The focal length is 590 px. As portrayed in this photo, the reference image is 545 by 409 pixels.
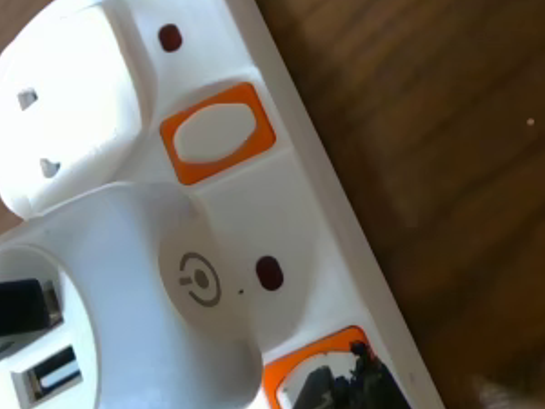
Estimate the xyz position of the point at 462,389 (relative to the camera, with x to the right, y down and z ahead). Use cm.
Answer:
(4.0, 3.9, 12.0)

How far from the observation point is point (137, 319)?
89 millimetres

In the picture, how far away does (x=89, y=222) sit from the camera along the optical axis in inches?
3.77

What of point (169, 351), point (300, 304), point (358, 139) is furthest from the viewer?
point (358, 139)

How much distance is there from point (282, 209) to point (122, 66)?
0.149 ft

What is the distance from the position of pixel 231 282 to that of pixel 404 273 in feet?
0.14

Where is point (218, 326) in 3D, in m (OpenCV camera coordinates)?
(-0.008, 0.019, 0.095)

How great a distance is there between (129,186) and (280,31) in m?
0.06

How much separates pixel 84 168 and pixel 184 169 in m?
0.02

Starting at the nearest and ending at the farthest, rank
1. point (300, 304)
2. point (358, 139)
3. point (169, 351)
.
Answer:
point (169, 351)
point (300, 304)
point (358, 139)

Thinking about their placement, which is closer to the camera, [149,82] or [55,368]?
[55,368]

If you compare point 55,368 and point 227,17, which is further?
point 227,17

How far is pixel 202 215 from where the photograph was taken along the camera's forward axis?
0.349 feet

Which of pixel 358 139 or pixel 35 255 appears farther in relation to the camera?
pixel 358 139

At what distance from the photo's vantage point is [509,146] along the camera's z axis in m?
0.12

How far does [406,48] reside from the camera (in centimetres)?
12.8

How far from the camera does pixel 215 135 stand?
0.12 meters

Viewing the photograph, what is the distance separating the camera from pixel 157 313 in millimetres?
89

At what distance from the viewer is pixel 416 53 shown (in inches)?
5.00

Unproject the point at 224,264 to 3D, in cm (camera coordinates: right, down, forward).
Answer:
(-0.8, 1.0, 10.4)

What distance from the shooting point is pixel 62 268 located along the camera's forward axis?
3.64 inches

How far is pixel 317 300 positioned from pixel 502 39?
66mm

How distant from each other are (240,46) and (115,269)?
0.06m
